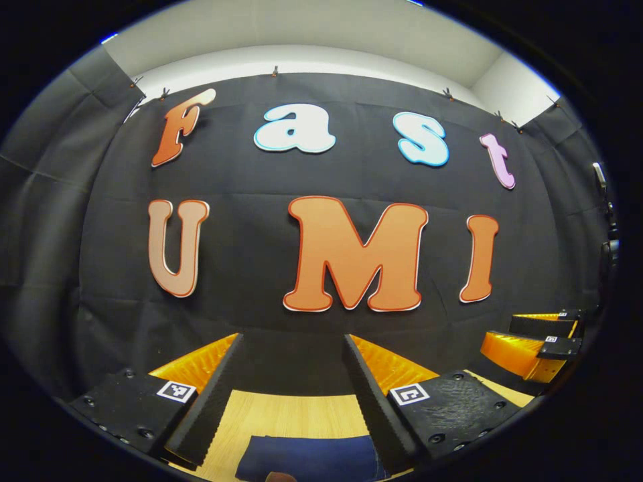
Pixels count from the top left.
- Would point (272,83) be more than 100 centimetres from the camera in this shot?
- Nope.
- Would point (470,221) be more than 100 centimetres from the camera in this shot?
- Nope.
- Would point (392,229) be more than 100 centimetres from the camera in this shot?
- Nope.
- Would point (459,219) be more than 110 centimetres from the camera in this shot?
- Nope.
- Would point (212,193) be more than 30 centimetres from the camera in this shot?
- Yep.
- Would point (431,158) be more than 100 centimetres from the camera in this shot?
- Nope.
